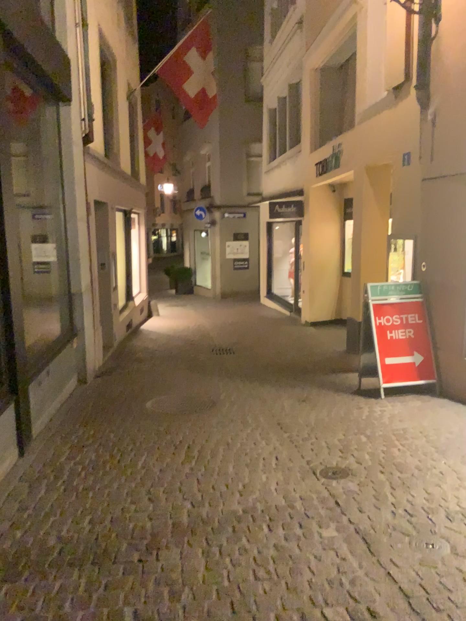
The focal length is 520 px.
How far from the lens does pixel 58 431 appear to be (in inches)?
171

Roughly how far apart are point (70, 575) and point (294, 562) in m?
1.06

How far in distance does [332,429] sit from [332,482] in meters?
1.05

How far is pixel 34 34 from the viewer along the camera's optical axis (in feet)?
13.9

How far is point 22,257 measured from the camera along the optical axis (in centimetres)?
389

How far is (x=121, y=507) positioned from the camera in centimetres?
309

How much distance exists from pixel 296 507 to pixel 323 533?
33cm

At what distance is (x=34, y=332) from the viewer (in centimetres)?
467

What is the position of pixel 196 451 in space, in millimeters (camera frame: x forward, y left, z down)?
(4000, 273, 1137)

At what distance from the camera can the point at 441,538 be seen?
2.73 m

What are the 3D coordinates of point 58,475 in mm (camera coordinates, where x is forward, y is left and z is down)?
(3545, 1187, 1174)

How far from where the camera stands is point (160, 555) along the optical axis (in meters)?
2.59

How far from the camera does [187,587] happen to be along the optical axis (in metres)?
2.35

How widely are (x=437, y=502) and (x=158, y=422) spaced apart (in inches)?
97.4

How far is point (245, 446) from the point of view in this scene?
162 inches

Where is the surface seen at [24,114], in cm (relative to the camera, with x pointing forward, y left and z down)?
(399, 160, -146)

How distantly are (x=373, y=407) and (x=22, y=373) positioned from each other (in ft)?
10.3
